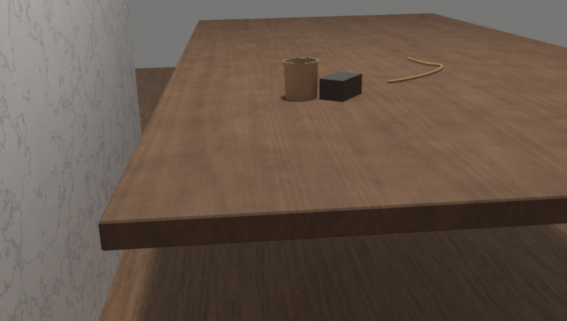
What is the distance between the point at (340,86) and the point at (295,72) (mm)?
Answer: About 76 mm.
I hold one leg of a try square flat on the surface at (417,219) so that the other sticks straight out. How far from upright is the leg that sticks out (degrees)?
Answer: About 90°.
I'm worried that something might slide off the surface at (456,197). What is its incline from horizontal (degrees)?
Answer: About 0°.
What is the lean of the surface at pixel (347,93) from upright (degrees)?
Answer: About 0°.
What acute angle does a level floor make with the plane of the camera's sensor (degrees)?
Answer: About 71°.
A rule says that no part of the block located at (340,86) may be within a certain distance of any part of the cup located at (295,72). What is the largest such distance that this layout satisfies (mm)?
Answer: About 6 mm.
